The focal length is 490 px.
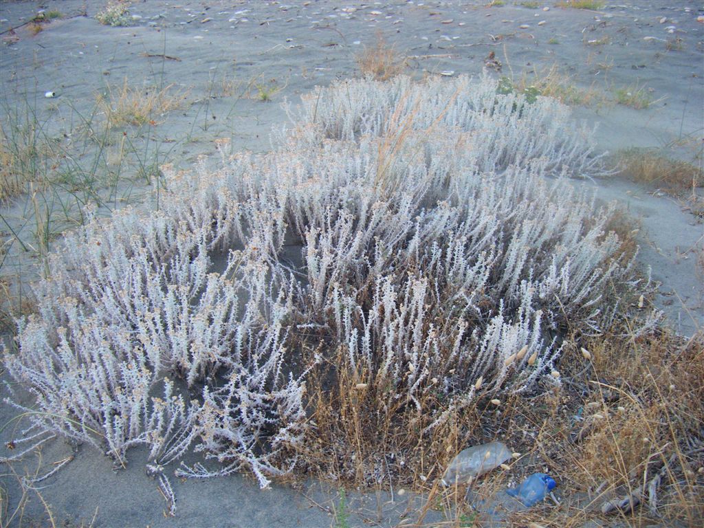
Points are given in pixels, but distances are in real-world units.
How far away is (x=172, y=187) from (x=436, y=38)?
24.6 ft

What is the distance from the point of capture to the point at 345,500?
6.33ft

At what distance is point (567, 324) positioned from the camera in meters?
2.78

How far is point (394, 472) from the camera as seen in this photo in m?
2.05

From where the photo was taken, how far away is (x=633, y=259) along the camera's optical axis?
3.09 metres

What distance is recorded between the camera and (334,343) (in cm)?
253

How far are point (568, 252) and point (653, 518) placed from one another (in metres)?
1.73

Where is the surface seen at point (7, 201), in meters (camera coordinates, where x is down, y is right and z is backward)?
(-0.47, -2.60, -3.71)

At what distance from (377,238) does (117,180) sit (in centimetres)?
249

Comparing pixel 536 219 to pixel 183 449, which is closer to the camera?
pixel 183 449

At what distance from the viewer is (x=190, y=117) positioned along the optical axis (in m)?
5.54

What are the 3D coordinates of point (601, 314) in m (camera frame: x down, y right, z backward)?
(0.29, 1.44, -2.84)

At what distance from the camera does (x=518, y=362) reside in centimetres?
239

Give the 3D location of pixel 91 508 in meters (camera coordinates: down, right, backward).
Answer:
(0.91, -0.97, -1.83)

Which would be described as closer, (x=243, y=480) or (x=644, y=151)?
(x=243, y=480)

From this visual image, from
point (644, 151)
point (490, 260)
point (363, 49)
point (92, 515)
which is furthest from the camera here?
point (363, 49)

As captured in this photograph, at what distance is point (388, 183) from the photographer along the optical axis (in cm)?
337

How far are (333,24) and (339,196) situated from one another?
7946mm

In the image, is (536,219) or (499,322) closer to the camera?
(499,322)

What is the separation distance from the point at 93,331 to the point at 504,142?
3.81m

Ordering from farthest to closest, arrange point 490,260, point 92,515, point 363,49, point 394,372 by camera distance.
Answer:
point 363,49 > point 490,260 > point 394,372 > point 92,515

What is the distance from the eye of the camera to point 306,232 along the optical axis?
2777 mm

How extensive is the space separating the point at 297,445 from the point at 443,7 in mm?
11542
